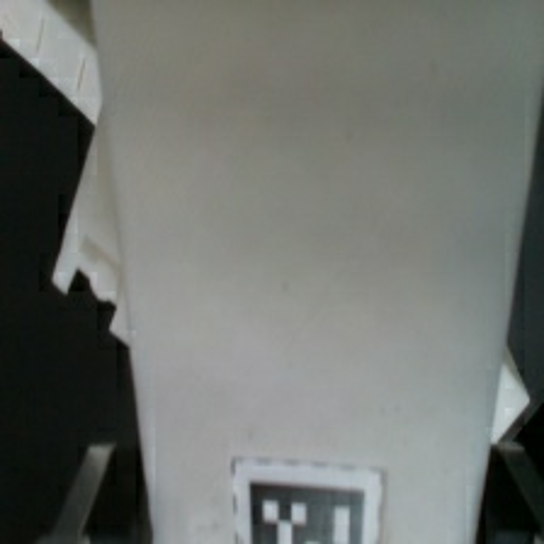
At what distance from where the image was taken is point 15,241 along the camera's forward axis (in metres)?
0.248

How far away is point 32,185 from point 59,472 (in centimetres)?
14.5

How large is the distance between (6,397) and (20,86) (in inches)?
5.71

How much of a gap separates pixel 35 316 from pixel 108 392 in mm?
57

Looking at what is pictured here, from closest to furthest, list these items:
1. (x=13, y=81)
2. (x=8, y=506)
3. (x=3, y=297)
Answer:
(x=13, y=81) → (x=3, y=297) → (x=8, y=506)

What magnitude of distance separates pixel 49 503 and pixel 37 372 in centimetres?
8.2

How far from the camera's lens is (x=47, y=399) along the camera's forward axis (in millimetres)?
289

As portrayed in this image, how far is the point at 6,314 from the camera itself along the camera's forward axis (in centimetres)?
26.5

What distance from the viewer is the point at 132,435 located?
300mm

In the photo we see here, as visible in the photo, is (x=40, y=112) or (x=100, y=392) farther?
(x=100, y=392)

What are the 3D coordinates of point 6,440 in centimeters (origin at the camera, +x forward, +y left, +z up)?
(30.1, 21.2, -7.7)

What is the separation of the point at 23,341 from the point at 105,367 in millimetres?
57

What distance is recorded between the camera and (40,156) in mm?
231

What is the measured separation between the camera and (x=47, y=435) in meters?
0.300

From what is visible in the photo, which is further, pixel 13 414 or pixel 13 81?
pixel 13 414

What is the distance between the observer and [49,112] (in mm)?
223

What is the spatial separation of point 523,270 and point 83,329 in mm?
301

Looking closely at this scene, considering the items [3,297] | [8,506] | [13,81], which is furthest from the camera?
[8,506]

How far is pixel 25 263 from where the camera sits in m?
0.253

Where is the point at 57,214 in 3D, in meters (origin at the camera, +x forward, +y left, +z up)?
(0.243, 0.138, 0.019)

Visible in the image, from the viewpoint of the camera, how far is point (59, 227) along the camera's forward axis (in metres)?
0.246

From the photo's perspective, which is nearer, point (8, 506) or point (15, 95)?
point (15, 95)

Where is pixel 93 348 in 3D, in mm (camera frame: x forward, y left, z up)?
(275, 130, -32)
